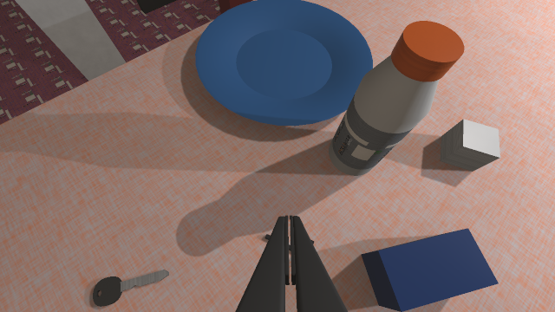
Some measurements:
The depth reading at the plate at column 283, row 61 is 10.9in.
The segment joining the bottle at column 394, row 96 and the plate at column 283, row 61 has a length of 6.7in.
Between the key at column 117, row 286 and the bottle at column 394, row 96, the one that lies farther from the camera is the key.
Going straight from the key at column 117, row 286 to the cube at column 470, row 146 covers 11.8in.
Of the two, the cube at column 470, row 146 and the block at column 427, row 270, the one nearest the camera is the block.
